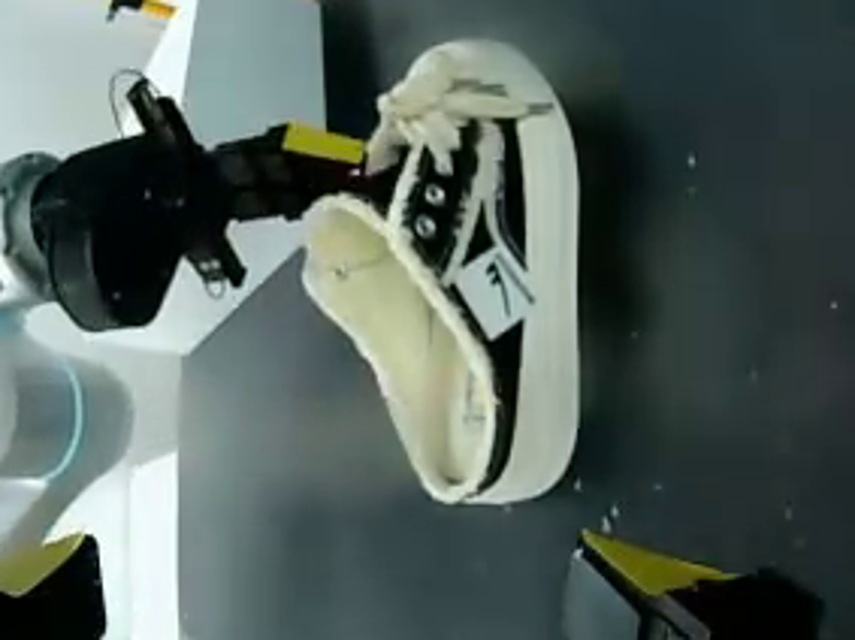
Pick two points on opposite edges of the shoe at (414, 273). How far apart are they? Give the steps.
Real span ≈ 13.4 cm
Endpoints: (303, 273), (575, 273)
Apparent span = 575 − 303 = 272 px
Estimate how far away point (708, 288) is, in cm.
23.4
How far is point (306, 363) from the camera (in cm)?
53.0
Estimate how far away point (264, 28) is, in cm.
58.6
